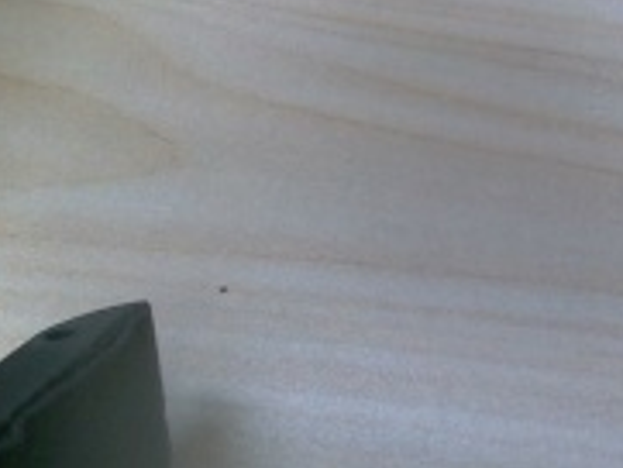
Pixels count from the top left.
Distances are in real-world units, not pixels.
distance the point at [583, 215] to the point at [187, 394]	6.2 cm
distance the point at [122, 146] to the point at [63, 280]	2.4 cm
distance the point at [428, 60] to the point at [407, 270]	4.0 cm
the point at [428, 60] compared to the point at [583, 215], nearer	the point at [583, 215]
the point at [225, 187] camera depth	12.2 cm
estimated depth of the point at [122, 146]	12.9 cm
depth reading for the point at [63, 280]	11.8 cm
